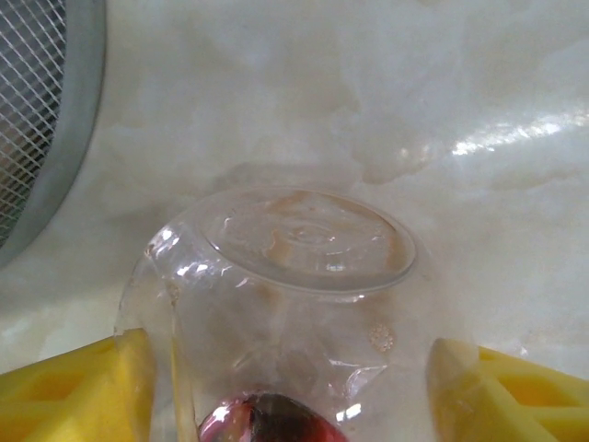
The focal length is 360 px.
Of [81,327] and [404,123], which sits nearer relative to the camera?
[404,123]

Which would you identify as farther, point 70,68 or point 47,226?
point 47,226

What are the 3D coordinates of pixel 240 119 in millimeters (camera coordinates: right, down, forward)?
(-14, -31, 108)

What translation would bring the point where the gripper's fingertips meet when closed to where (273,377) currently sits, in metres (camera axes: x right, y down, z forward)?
(-0.005, 0.014, 0.021)

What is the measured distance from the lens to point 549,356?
0.115m

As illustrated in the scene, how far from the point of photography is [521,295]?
0.111 meters

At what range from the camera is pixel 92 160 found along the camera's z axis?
0.384 ft

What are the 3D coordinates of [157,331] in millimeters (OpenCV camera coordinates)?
(-44, 36, 122)

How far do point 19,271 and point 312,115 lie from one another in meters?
0.120

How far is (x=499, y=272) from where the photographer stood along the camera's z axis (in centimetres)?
11.0

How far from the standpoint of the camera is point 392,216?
4.32 inches

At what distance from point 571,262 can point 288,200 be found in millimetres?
87

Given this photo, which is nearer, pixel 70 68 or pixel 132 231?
pixel 70 68

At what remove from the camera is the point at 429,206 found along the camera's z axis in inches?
4.24

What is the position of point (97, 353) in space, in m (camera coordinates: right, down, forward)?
(-0.040, 0.027, 0.076)

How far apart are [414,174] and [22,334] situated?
15.6cm

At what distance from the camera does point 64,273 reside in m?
0.130

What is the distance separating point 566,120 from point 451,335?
7.1cm

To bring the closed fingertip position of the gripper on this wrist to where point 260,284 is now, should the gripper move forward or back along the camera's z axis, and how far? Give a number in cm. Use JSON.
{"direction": "forward", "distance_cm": 2.0}

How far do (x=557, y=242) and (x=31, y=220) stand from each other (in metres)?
0.162

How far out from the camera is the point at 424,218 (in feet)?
0.357

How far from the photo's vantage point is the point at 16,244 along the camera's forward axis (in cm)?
12.0

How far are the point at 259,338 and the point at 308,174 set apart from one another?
0.177ft

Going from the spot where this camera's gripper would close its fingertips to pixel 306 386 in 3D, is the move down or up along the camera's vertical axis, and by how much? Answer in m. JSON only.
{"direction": "down", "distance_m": 0.018}

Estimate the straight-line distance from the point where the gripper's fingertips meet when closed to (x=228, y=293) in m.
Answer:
0.032
